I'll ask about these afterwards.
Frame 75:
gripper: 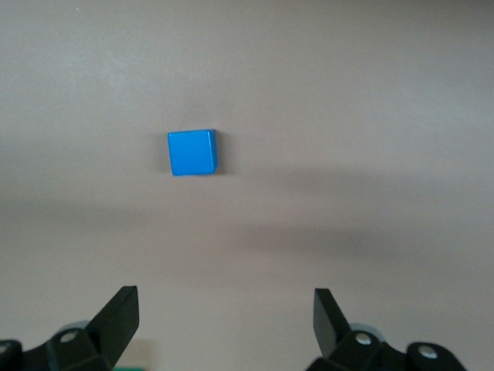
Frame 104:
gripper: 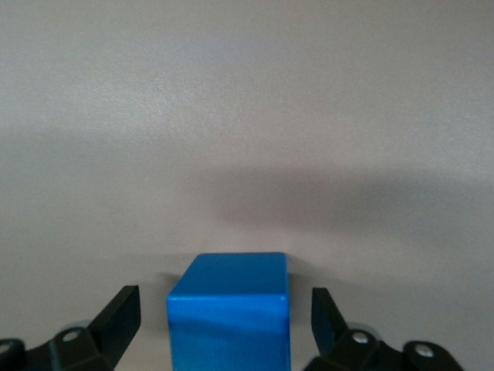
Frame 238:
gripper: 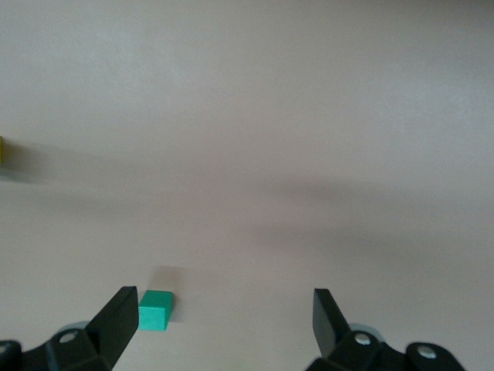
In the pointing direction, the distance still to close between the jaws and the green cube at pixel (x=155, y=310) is 32.9 cm.
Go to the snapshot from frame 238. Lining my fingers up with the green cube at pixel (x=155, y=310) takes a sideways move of 14.7 cm to the left.
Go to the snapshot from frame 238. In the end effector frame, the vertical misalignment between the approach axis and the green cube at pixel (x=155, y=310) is 19.2 cm down.
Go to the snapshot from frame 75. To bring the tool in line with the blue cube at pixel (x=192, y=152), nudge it left.
